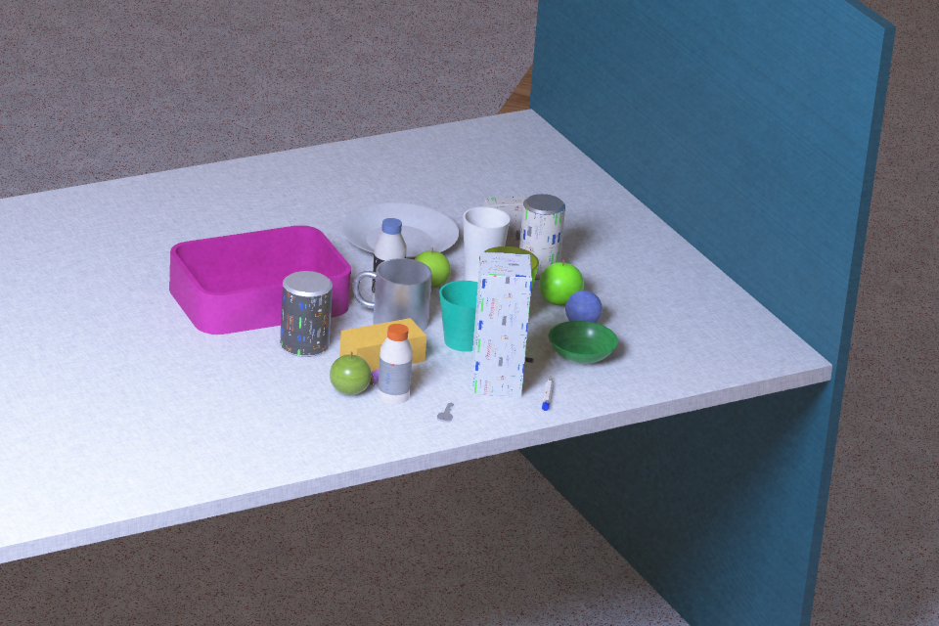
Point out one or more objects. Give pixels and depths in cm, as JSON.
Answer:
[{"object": "cup", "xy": [459, 314], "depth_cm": 491.9}]

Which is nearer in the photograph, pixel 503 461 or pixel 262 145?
pixel 503 461

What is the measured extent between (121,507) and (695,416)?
1.228 meters

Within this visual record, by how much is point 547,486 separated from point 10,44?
208.5 centimetres

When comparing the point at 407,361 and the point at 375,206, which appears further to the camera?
the point at 375,206

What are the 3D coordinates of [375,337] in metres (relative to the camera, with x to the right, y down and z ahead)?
(-0.140, 0.037, 4.888)

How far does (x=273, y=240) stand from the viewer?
5119mm

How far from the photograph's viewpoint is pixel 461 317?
4.921 meters

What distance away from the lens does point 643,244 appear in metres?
5.305

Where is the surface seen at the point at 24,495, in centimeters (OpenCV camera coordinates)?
(-61.0, 25.0, 452.9)

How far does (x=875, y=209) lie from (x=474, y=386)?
229.4 centimetres

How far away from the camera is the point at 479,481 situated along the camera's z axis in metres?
5.897

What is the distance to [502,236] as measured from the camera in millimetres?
5094

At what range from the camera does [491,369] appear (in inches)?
190.14

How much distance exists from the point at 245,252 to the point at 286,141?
1.951 metres

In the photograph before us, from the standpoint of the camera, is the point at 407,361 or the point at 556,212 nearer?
the point at 407,361

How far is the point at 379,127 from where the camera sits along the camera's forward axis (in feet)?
23.387

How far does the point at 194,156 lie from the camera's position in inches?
273.55
